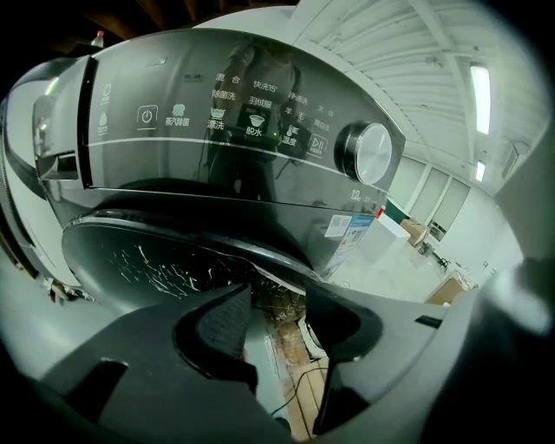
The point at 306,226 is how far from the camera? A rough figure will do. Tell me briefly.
The camera is separated from the point at 306,226 by 17cm.

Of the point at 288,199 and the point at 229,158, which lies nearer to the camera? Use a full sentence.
Checking the point at 288,199 against the point at 229,158, the one with less depth is the point at 229,158.

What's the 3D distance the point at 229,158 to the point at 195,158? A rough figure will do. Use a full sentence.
The actual distance between the point at 229,158 and the point at 195,158 is close to 3cm.

